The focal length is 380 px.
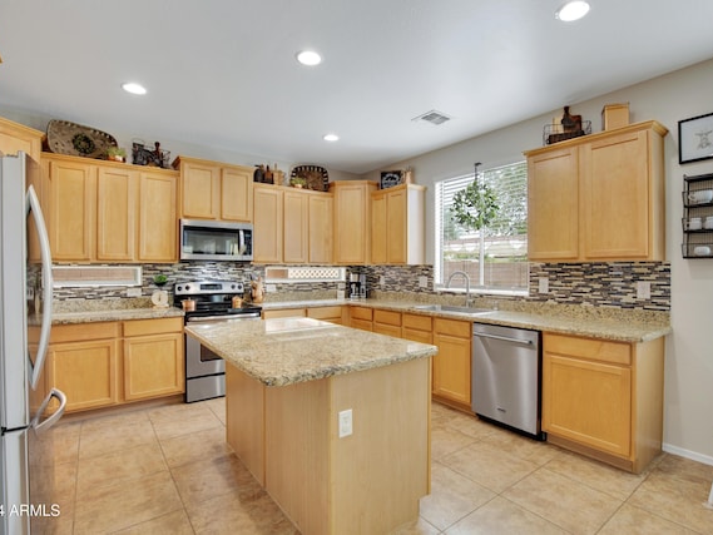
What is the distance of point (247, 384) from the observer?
2.47 meters

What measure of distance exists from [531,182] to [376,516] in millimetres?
2771

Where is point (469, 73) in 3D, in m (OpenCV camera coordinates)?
(0.81, -1.39, 2.70)

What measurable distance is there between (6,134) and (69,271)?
136 centimetres

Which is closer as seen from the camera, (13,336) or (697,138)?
(13,336)

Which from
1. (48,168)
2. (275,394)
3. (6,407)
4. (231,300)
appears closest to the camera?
(6,407)

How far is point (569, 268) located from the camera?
3243 mm

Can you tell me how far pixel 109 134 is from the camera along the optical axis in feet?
13.0

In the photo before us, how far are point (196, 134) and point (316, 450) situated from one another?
361cm

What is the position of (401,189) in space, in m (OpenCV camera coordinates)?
(0.56, -0.95, 4.67)

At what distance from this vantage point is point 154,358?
372 cm

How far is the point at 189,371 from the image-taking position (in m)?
3.88

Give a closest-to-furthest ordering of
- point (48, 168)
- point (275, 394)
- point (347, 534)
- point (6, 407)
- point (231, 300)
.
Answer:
1. point (6, 407)
2. point (347, 534)
3. point (275, 394)
4. point (48, 168)
5. point (231, 300)

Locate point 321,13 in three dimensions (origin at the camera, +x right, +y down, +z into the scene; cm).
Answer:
(-19, -140, 212)

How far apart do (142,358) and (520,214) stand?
12.7 ft

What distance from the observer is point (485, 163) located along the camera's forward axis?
3.96 m

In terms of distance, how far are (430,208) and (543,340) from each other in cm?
230

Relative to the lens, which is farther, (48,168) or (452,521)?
(48,168)

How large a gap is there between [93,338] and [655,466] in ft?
14.7

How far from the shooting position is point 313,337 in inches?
87.5

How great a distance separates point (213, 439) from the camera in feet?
9.94

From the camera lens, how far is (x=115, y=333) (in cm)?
355

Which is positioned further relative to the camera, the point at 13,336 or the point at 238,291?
the point at 238,291
